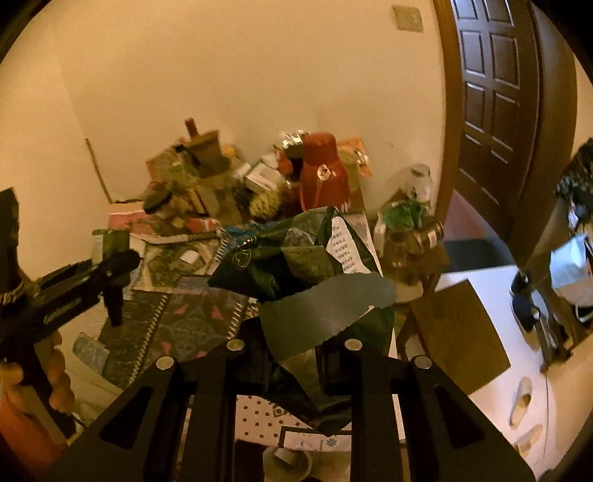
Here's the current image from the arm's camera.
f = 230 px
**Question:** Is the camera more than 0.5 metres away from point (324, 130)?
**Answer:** yes

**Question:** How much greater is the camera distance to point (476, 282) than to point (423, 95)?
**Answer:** 0.467 metres, approximately.

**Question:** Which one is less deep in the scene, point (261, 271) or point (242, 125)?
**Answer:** Point (261, 271) is closest.

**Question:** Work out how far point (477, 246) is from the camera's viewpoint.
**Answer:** 1.151 metres, roughly.

